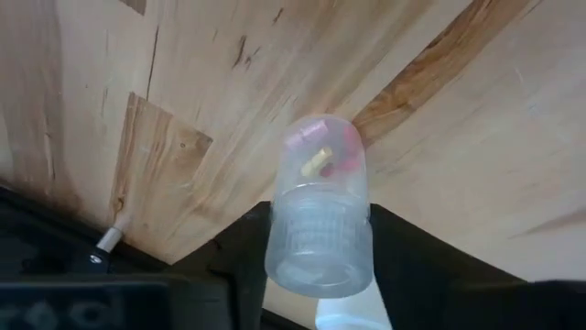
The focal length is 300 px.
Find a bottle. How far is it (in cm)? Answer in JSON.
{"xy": [319, 220], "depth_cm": 9.0}
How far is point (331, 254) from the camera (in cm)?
8.5
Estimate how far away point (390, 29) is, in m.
0.10
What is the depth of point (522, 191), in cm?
13.4
